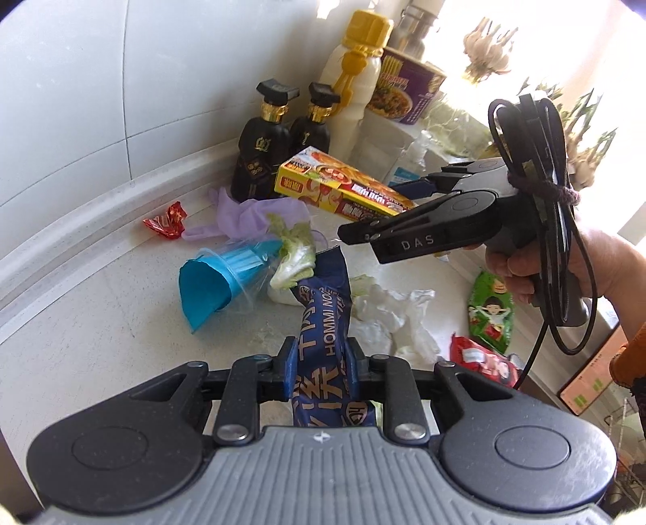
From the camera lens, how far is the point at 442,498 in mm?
38

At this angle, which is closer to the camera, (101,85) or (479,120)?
(101,85)

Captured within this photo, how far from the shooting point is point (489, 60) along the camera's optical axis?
10.56 inches

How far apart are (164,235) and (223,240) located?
0.07 meters

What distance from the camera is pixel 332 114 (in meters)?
0.32

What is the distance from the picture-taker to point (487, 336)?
1.020 feet

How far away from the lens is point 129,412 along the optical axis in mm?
58

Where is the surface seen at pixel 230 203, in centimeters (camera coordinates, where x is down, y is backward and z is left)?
(-7.7, -30.7, 10.0)

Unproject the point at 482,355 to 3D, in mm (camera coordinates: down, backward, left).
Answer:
(80, -259, -158)

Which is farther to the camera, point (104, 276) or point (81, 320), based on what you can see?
point (104, 276)

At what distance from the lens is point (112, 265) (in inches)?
9.74

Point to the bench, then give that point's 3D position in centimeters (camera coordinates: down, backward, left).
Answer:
[101, 283], at (0.8, -23.3, 21.7)

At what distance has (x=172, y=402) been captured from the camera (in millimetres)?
67

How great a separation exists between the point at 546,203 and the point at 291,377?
0.15m

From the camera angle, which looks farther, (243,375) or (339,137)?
(339,137)

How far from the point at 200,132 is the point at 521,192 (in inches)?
11.79

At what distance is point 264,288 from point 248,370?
7.94 inches

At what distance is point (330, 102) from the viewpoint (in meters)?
0.29
